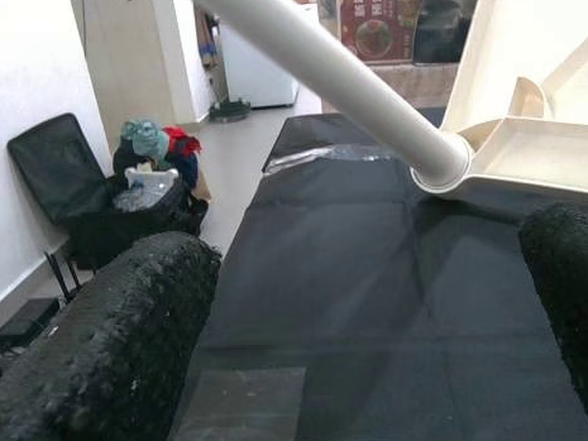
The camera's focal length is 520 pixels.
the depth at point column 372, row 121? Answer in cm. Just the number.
35.7
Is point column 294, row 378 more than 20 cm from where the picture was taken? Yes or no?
yes
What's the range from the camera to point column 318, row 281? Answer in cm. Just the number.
34.3
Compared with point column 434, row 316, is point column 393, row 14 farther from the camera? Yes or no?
yes
